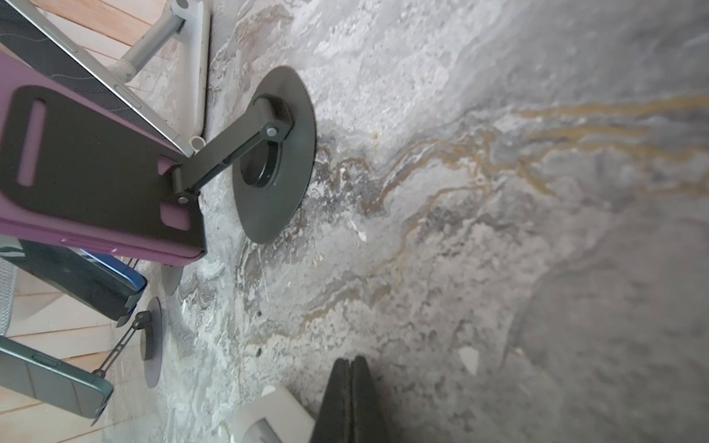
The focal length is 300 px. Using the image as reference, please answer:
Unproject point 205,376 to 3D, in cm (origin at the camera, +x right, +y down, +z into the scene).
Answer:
(-9.9, 9.6, 19.8)

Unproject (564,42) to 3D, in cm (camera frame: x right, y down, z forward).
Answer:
(4.6, -3.7, 6.3)

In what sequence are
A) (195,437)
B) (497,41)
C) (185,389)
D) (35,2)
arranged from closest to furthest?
(497,41)
(195,437)
(185,389)
(35,2)

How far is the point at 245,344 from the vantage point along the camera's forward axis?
16.2 cm

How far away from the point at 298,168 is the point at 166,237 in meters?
0.069

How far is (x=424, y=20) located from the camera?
0.089 metres

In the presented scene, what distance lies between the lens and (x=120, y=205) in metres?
0.122

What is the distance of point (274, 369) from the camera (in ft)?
0.455

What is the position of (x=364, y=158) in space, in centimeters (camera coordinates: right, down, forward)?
(0.3, -2.2, 10.5)

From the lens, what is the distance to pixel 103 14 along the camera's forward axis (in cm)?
39.4

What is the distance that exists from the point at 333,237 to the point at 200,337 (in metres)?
0.156

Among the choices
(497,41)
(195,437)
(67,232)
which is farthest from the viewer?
(195,437)

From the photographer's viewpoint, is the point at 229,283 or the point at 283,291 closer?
the point at 283,291

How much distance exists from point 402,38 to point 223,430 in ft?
0.678

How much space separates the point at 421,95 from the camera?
0.089 m

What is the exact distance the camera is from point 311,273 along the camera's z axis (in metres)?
0.123

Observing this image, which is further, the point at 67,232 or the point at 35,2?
the point at 35,2

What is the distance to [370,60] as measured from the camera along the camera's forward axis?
105mm

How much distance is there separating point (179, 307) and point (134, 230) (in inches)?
6.02

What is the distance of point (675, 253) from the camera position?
0.052 m

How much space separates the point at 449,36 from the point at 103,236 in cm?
13.9

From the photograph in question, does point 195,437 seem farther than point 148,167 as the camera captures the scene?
Yes

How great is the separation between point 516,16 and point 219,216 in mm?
188
